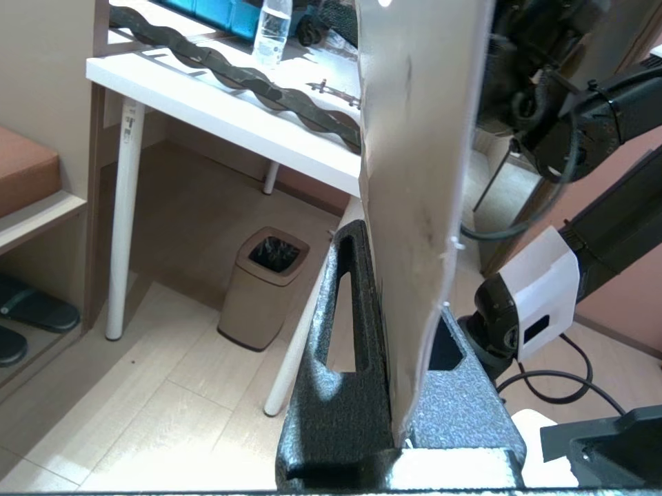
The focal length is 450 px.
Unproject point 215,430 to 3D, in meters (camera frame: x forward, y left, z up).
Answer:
(1.062, 0.281, -0.444)

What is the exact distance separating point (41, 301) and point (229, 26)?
809mm

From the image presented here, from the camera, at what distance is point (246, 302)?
47.56 inches

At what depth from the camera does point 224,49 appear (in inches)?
41.05

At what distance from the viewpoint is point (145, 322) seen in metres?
1.24

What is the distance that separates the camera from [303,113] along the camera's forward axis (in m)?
0.81

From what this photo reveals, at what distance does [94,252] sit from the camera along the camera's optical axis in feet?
3.31

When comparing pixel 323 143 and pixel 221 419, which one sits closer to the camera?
pixel 323 143

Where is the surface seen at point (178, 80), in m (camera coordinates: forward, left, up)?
(0.815, 0.281, 0.306)

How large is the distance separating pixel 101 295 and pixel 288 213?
37.71 inches

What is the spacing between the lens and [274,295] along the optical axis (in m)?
1.17

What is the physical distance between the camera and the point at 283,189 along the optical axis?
2.12m

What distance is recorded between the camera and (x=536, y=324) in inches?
20.26

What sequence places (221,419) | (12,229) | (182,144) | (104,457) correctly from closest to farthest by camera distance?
1. (12,229)
2. (104,457)
3. (221,419)
4. (182,144)

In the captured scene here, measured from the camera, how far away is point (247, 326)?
1251mm

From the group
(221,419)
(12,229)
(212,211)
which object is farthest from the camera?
(212,211)

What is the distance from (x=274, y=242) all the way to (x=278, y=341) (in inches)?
12.60

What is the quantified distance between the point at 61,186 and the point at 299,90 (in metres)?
0.53

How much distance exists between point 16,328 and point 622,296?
7.196ft

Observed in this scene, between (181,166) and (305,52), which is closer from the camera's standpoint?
(305,52)

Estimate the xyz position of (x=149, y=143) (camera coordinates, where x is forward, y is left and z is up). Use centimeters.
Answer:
(199.8, 81.6, 46.5)

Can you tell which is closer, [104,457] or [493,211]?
[104,457]

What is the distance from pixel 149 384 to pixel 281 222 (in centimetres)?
93.6
